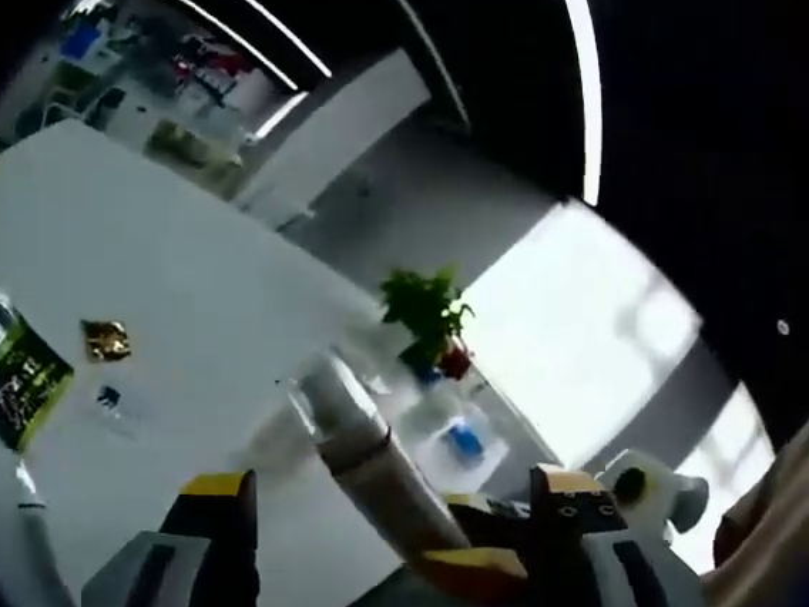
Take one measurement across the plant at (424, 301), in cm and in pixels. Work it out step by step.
True size ≈ 32.5 cm
Edges: (400, 270), (452, 339)
Apparent size = sqrt((452 - 400)^2 + (339 - 270)^2) = 86 px
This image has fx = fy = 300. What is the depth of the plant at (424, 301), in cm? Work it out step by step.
Distance from the camera = focal length * true size / apparent size = 300 * 32.5 / 86 = 113.4 cm
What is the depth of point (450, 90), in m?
2.208
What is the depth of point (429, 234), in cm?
279.9
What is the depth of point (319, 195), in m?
3.404
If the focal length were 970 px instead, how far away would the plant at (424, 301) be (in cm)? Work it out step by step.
Distance from the camera = focal length * true size / apparent size = 970 * 32.5 / 86 = 366.6 cm
